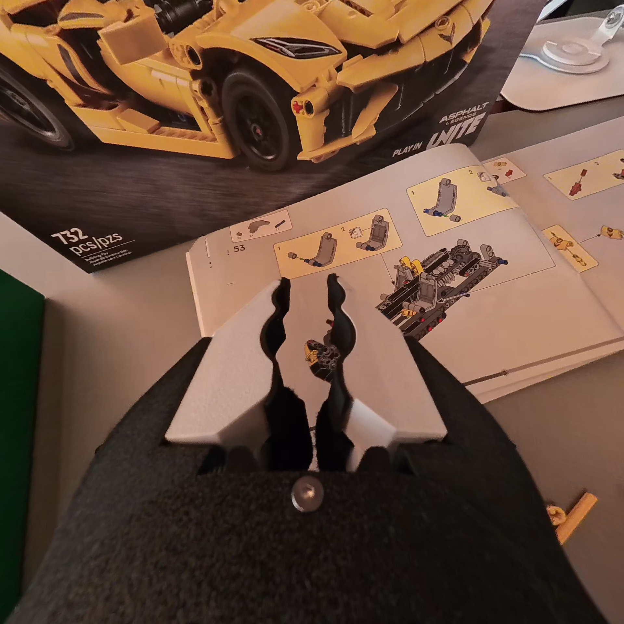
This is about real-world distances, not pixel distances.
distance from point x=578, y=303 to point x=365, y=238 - 15.3 centimetres
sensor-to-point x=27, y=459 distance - 16.1 centimetres
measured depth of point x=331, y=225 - 22.5 centimetres
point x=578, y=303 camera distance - 17.9 centimetres
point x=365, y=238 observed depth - 21.7 centimetres
